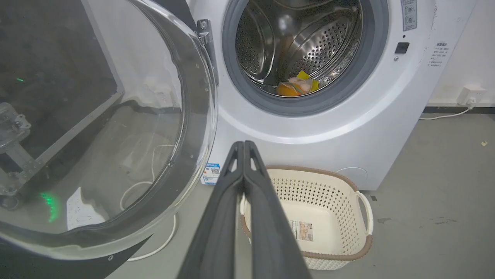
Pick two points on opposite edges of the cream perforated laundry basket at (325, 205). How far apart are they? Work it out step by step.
True size ~ 25.2 cm
Endpoints: (310, 168), (349, 261)
Apparent size = sqrt((349 - 310)**2 + (261 - 168)**2) = 101 px
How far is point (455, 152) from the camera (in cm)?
78.0
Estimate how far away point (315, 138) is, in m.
0.53
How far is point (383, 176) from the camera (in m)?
0.59
